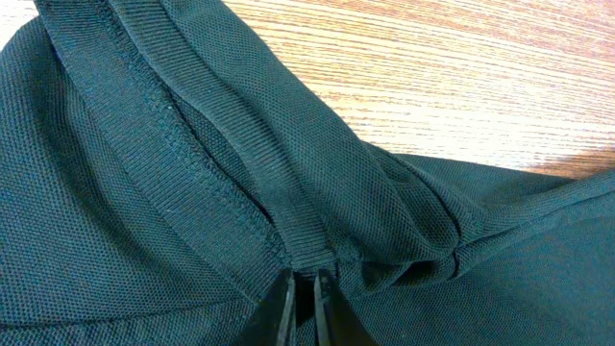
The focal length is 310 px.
Input: Between the surface at x=149, y=245 and the surface at x=444, y=171, which is further from where the shot was taken?
Output: surface at x=444, y=171
Input: Estimate depth: the surface at x=544, y=86. Report lengths in millimetres. Leave out the unit.
Output: 162
Input: What's the camera depth reading for the surface at x=448, y=232? Report lengths in millimetres. Leave out the unit.
Output: 113
Input: Straight-line distance, the surface at x=398, y=92 to the surface at x=444, y=171? Report lengths in millimetres. Leave out the unit.
Output: 40
